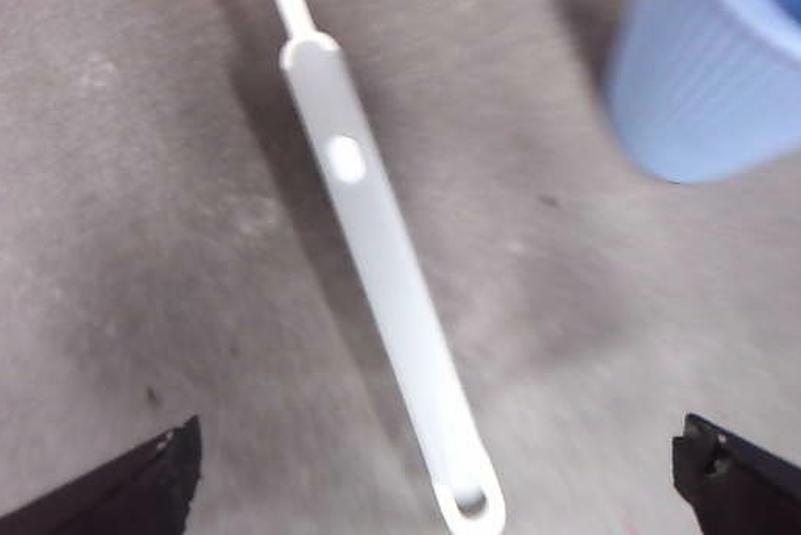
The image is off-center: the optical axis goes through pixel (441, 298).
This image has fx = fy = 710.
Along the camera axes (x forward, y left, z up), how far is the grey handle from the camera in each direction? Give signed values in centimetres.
[22.0, 1.8, 0.5]

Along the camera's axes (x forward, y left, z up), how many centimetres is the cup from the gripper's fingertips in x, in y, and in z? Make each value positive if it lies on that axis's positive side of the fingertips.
[1.9, -6.8, 8.0]

